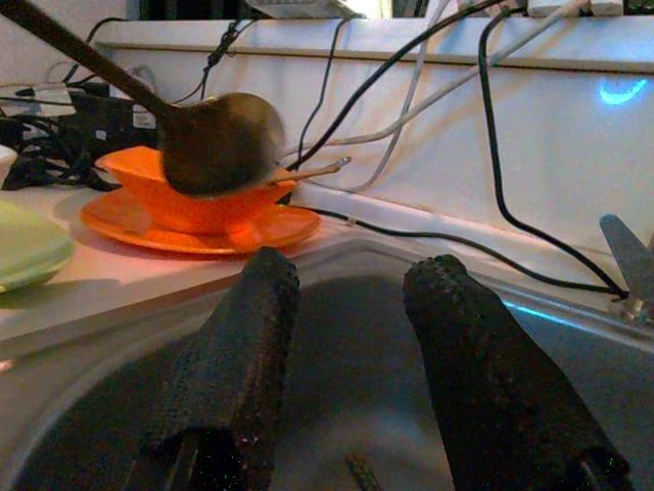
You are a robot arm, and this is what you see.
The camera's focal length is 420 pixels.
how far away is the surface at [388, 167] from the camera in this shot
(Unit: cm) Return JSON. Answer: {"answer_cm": 48.7}
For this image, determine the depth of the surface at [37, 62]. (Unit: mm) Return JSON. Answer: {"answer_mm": 682}
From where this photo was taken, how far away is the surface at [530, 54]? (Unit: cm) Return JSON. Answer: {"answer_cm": 37.2}
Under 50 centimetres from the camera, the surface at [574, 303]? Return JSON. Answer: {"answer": true}
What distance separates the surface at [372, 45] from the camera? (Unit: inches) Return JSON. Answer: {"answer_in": 17.9}
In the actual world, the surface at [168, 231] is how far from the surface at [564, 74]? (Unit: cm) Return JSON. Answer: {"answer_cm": 39.2}
